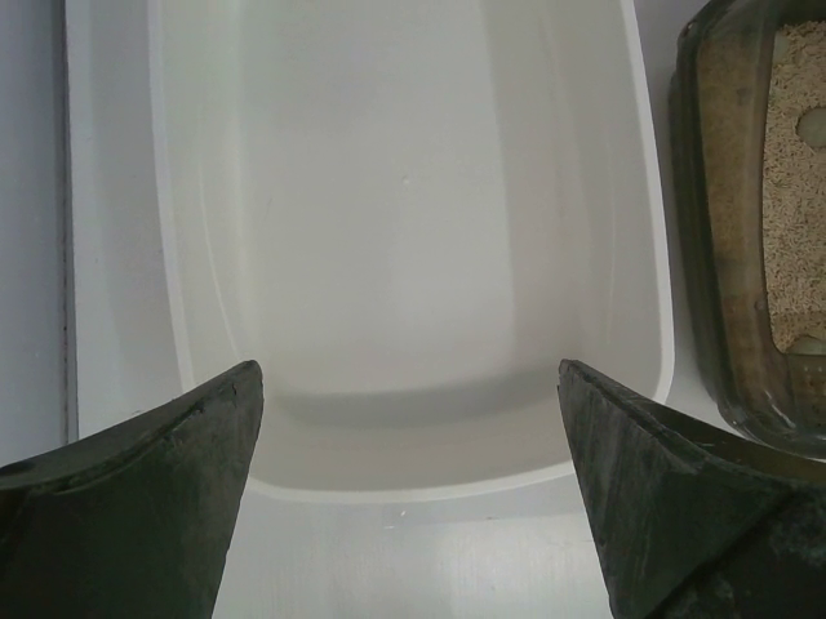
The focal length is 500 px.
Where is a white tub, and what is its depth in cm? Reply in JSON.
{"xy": [391, 200], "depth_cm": 42.4}
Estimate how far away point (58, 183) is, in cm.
44.4
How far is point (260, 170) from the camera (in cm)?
42.5
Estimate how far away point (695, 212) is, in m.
0.365
